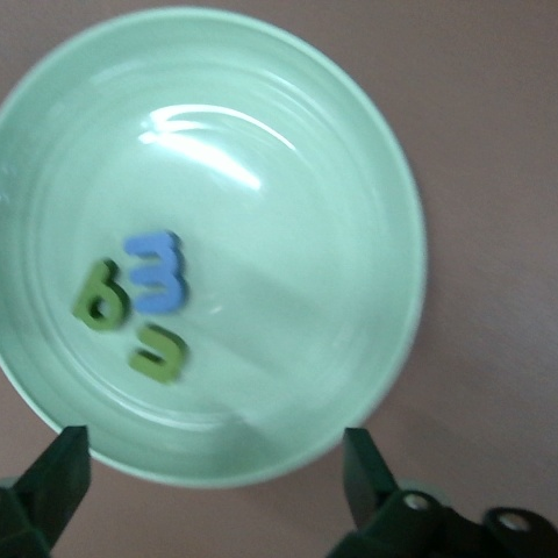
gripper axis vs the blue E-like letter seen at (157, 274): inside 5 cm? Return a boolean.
False

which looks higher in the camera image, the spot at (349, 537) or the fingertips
The fingertips

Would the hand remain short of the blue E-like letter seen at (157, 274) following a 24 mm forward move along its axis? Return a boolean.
True

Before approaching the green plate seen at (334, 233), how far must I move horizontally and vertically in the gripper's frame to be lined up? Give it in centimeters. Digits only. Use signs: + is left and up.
(-5, 8)

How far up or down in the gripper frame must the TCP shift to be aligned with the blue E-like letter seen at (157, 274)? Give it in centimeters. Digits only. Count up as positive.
6

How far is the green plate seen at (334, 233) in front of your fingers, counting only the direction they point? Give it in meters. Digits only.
0.04

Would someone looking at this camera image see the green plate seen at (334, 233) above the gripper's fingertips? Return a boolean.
True

